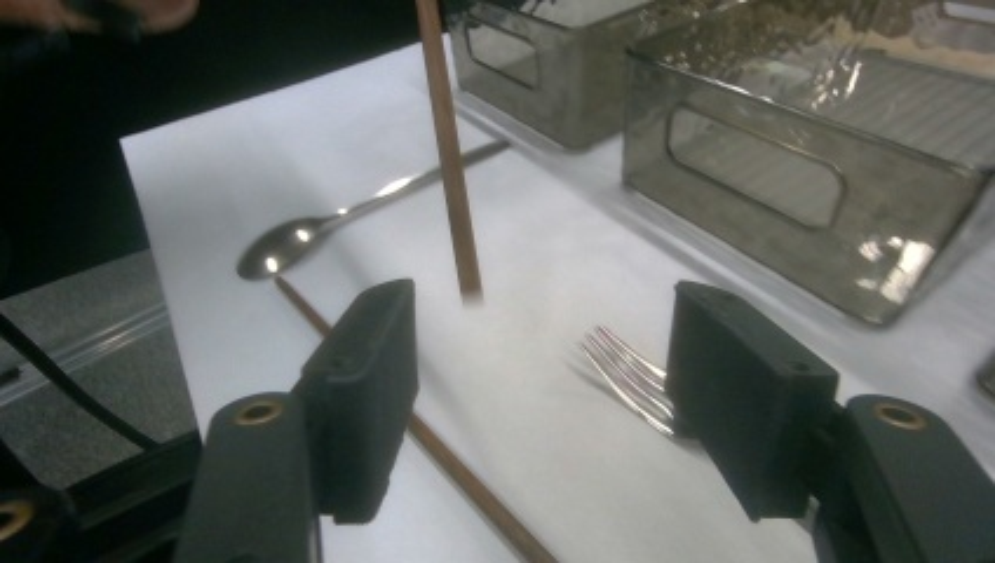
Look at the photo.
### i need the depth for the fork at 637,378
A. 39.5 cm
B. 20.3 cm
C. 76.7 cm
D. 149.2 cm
B

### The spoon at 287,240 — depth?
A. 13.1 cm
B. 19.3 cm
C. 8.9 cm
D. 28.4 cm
D

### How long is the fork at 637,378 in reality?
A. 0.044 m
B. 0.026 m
A

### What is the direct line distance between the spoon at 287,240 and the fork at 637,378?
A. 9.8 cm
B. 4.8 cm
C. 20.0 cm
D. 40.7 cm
C

